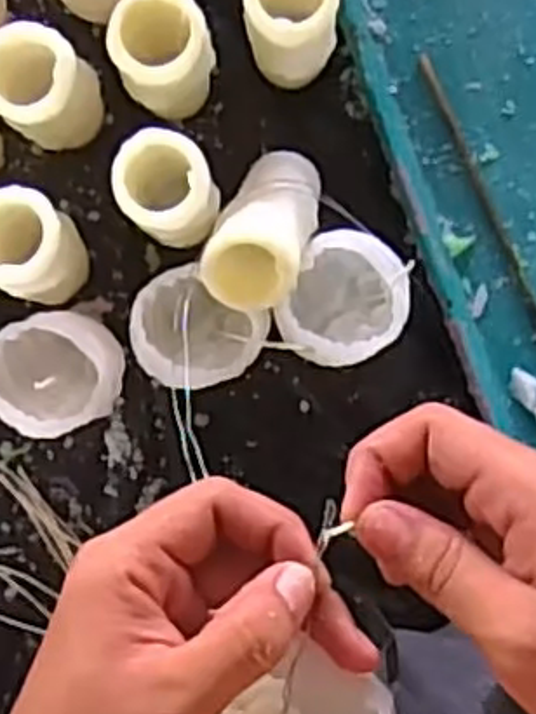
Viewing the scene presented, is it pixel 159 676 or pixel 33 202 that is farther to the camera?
pixel 33 202

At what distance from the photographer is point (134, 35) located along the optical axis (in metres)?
0.56

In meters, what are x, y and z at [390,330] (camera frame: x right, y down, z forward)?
(0.067, -0.015, 0.579)

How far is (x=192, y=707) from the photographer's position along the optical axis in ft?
1.00

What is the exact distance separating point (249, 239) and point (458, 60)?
19.3 cm

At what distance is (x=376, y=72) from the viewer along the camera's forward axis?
0.64 meters

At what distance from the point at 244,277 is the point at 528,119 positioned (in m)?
0.20

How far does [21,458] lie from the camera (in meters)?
0.64

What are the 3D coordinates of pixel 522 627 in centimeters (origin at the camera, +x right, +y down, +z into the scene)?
(7.5, 8.0, 31.1)

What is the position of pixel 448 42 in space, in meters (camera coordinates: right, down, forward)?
(0.108, -0.188, 0.639)

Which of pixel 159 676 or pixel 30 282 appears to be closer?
pixel 159 676

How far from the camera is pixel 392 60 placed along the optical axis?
64.3cm

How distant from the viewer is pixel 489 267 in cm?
63.4

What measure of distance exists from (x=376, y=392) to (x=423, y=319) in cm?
5.2

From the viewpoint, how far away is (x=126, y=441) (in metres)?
0.64

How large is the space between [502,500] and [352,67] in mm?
393

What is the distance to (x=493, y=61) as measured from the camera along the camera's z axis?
63.7 cm

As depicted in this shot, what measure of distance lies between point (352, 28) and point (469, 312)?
184 mm

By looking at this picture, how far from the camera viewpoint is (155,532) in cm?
33.1
